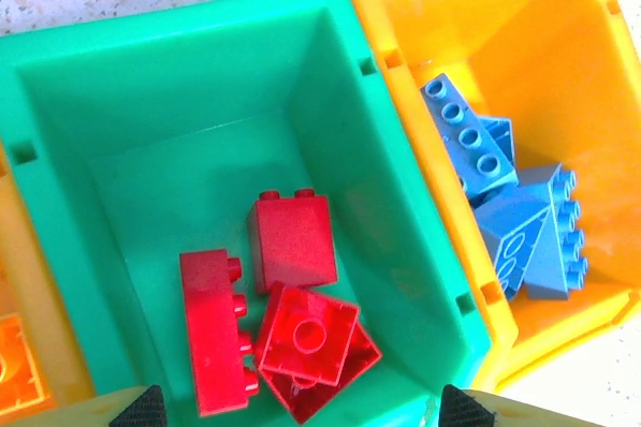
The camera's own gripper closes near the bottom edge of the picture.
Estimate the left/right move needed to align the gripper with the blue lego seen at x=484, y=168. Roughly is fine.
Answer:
Right by 8 cm.
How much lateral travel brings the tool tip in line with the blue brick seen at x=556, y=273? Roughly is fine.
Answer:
Right by 13 cm.
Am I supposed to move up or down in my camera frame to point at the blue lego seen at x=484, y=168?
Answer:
Up.
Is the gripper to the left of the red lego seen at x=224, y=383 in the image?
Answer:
No.
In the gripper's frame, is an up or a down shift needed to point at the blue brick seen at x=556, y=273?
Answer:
Down.
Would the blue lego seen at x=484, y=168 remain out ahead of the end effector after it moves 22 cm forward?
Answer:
No.
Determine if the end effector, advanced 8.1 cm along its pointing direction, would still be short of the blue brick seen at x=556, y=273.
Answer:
Yes.
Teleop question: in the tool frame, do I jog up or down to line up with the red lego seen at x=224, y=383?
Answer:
Down.
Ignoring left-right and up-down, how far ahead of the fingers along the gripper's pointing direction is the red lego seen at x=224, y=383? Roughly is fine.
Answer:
5 cm.
